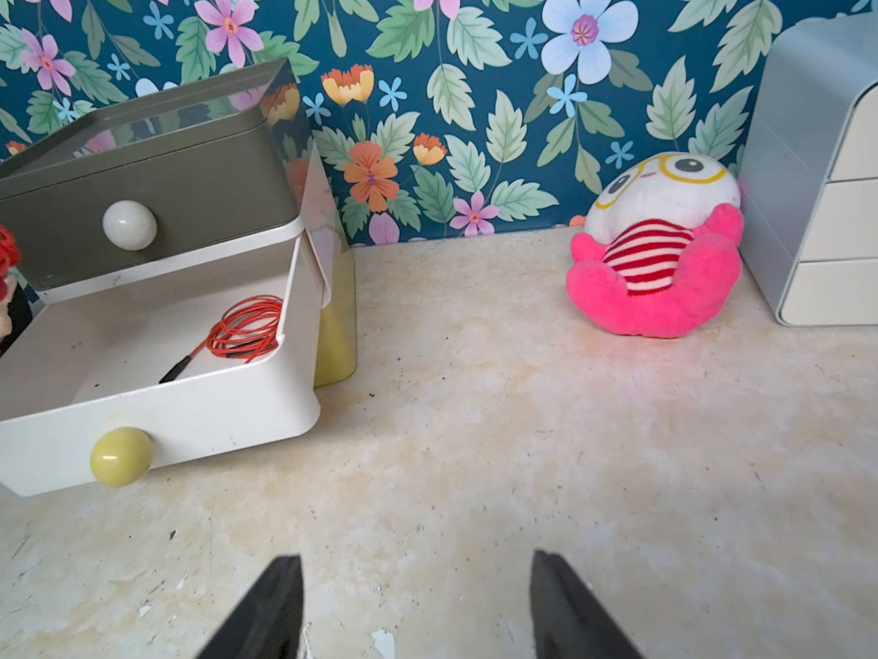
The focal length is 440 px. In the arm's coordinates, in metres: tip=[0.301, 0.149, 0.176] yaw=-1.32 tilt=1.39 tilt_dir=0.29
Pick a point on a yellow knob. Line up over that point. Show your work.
Yellow knob: at (123, 447)
Going straight down, the gripper lands: below the picture
Gap right in the picture: about -0.163 m
Gap up in the picture: about 0.101 m
Picture right, in the arm's axes = (cos(yaw), sin(yaw)) = (cos(-1.32), sin(-1.32)) = (0.248, -0.969)
Picture up, in the arm's axes = (-sin(yaw), cos(yaw)) = (0.969, 0.248)
Move = gap right * picture right + gap up * picture up = -0.163 * (0.248, -0.969) + 0.101 * (0.969, 0.248) = (0.057, 0.183) m
Target = tip + move = (0.301, 0.149) + (0.057, 0.183) = (0.358, 0.332) m
Length of the move = sqrt(0.057^2 + 0.183^2) = 0.192 m
Lined up before moving (within 0.02 m)? 0.192 >= 0.02, so no
